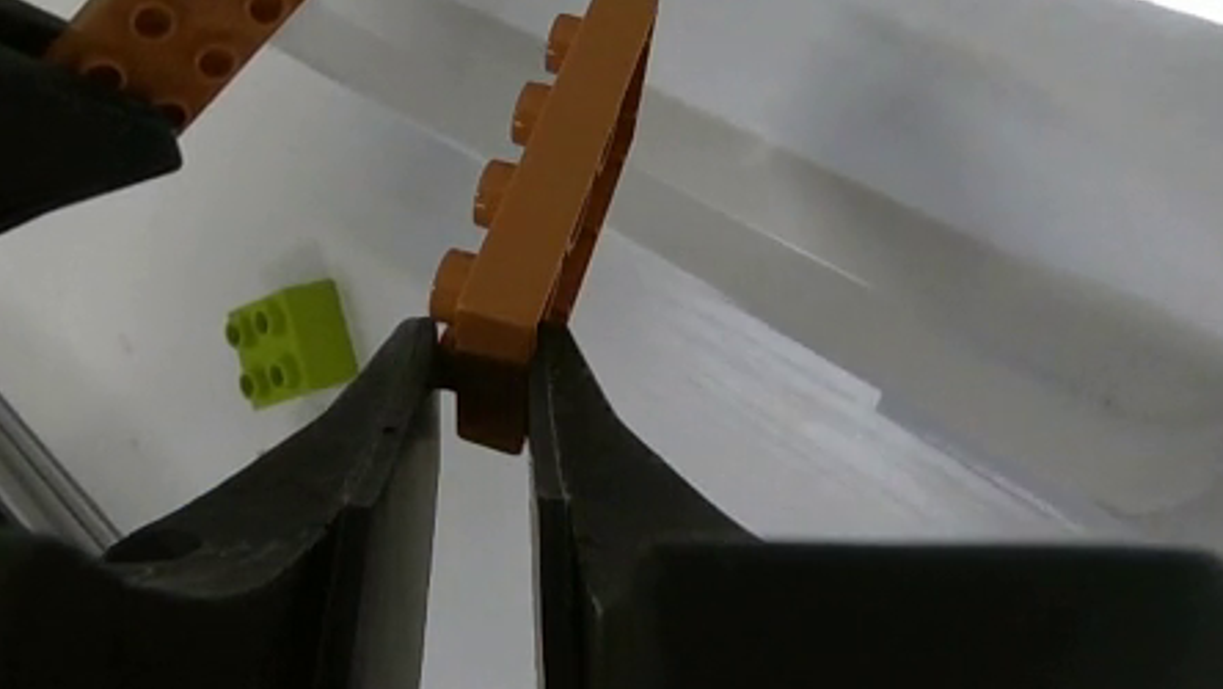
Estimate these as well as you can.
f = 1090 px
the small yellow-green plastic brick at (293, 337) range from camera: 31 centimetres.
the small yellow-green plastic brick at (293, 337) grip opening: 3 centimetres.
